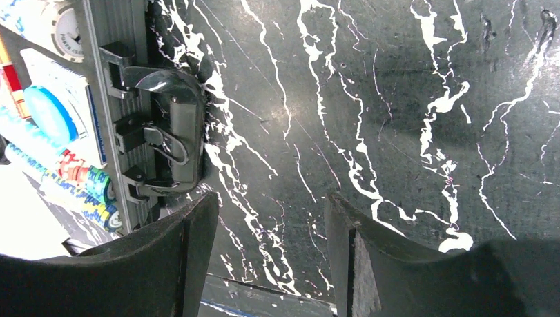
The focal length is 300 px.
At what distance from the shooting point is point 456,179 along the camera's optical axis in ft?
0.585

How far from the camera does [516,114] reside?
14.7cm

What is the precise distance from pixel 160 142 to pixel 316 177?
0.142 metres

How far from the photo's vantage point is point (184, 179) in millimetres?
286

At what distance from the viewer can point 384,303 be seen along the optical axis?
0.199 ft

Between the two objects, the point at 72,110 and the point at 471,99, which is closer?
the point at 471,99

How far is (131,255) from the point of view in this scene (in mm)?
69

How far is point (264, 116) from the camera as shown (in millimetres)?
227

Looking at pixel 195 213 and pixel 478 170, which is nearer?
pixel 195 213

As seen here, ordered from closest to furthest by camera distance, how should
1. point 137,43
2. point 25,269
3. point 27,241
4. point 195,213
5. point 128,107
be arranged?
point 25,269 → point 195,213 → point 137,43 → point 128,107 → point 27,241

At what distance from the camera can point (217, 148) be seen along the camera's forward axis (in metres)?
0.273

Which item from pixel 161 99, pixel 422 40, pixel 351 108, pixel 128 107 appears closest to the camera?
pixel 422 40

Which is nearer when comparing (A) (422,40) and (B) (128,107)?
(A) (422,40)

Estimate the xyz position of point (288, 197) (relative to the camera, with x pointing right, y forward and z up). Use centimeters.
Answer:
(0.8, 25.8, -3.3)

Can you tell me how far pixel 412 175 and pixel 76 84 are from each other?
0.824 ft

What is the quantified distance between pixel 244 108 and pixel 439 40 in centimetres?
13.8

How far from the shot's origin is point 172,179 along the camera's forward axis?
11.53 inches

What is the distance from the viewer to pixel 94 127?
0.251 metres

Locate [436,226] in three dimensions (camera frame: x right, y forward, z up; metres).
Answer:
(0.107, 0.201, -0.047)

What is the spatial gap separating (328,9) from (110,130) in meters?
0.192

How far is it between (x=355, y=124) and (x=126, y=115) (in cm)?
18.6

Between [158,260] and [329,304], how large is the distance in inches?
10.86

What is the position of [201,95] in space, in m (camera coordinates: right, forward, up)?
(-0.061, 0.235, 0.049)
